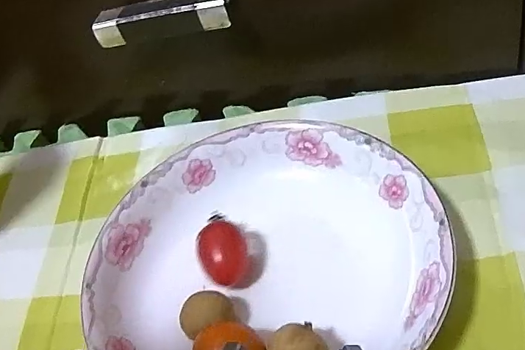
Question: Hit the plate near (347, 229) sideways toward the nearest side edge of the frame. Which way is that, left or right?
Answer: right

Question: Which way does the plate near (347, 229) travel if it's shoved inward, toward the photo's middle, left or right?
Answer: left

